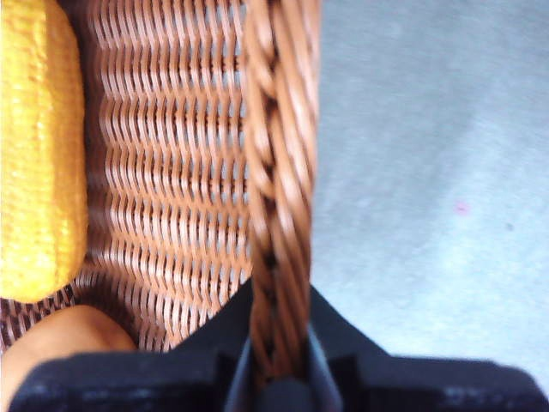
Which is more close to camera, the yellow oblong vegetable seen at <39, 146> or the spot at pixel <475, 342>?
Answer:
the yellow oblong vegetable seen at <39, 146>
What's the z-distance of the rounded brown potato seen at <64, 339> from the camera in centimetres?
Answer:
17.7 cm
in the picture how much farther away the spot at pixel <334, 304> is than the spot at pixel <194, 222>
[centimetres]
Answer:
13.8 cm
